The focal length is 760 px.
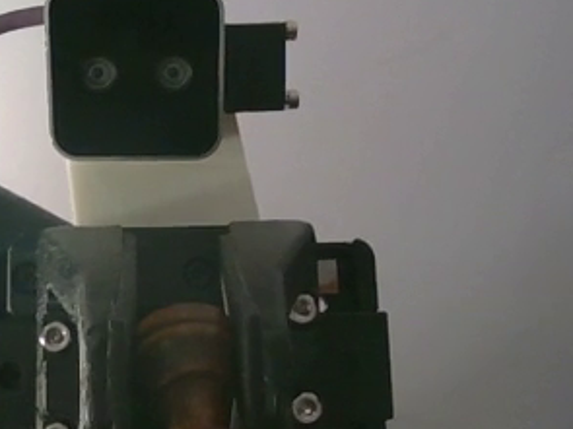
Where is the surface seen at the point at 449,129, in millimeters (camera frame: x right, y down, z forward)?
(139, -74, 682)

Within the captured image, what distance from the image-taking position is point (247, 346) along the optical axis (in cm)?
10.1

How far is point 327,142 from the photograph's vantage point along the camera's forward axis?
684mm

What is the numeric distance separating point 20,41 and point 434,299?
1.448 ft

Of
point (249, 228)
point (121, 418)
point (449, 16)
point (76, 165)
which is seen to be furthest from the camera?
point (449, 16)

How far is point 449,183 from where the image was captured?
0.687 metres

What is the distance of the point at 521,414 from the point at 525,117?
266 mm

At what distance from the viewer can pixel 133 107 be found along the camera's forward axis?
0.182 m

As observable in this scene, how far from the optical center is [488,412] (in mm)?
710

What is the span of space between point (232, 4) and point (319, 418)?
0.556 metres

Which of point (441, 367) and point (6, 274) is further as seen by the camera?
point (441, 367)

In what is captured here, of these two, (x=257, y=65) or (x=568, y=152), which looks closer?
(x=257, y=65)

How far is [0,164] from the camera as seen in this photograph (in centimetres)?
69.0

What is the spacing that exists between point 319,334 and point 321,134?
19.89 inches

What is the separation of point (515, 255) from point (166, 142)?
0.560m

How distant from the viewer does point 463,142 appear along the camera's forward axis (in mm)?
684

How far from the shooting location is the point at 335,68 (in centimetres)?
67.7

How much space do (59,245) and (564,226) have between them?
610mm

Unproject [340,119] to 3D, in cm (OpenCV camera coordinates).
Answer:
(4.6, -8.3, 68.2)

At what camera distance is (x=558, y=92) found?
0.679 m

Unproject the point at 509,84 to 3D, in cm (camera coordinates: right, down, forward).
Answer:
(18.9, -11.1, 67.8)

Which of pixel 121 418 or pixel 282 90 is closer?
pixel 121 418

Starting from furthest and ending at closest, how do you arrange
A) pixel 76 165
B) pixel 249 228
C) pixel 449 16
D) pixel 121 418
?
pixel 449 16 → pixel 76 165 → pixel 249 228 → pixel 121 418
